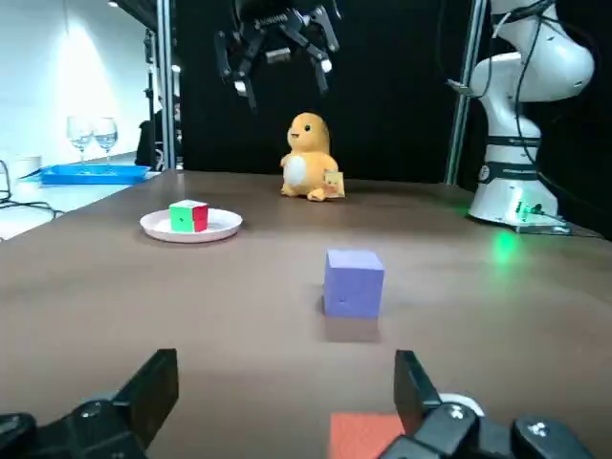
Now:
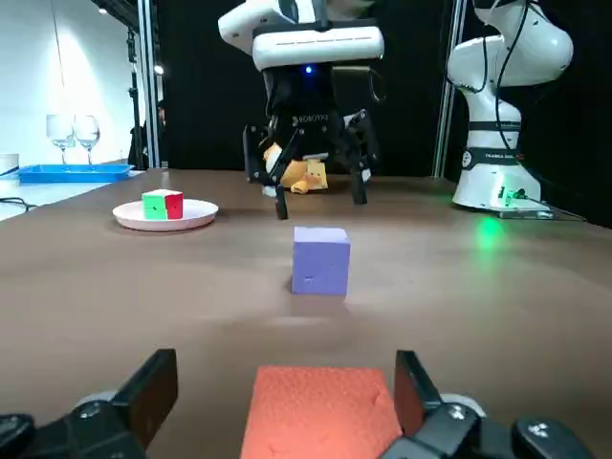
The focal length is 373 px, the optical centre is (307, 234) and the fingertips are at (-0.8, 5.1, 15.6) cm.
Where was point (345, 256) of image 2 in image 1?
[379, 282]
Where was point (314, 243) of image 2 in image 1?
[348, 268]
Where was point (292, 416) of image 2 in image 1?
out of view
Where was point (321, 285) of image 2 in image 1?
[354, 308]
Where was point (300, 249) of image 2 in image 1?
[335, 274]
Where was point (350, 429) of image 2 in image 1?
out of view
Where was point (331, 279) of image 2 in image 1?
[364, 303]
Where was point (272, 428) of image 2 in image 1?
out of view
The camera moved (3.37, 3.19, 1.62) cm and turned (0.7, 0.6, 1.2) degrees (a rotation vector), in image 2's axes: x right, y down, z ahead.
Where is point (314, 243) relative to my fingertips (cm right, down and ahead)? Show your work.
In image 1: (348, 268)
Lens distortion: small
Corrected for the turn = (348, 268) rotated by (-0.7, -0.6, -1.2) degrees = (345, 272)
Parallax in x = 345 − 314 = 31 px
Pixels from centre = 345 − 307 = 38 px
Depth = (focal length × move right − pixels from centre × move ahead) / parallax = (373 × 3.37 − 38 × 1.62) / 31 = (1257.01 − 61.56) / 31 = 1195.45 / 31 = 38.6 cm
Right of the camera = (x − centre x) × depth / focal length = (314 − 307) × 38.6 / 373 = 0.7 cm
Down from the camera = (y − centre y) × depth / focal length = (243 − 234) × 38.6 / 373 = 0.9 cm
From the fingertips = (right, down, depth) − fingertips = (0.7, 0.9, 38.6) − (-0.8, 5.1, 15.6) = (1.5, -4.2, 23.0) cm
Would the fingertips close on that exact spot? no
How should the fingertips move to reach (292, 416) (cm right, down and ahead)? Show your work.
In image 1: out of view, so can't triangulate
Depth ≈ 14.9 cm
Right of the camera = (x − centre x) × depth / focal length = (292 − 307) × 14.9 / 373 = -0.6 cm
Down from the camera = (y − centre y) × depth / focal length = (416 − 234) × 14.9 / 373 = 7.3 cm
From the fingertips = (right, down, depth) − fingertips = (-0.6, 7.3, 14.9) − (-0.8, 5.1, 15.6) = (0.2, 2.2, -0.7) cm
Would the fingertips close on that exact spot? no
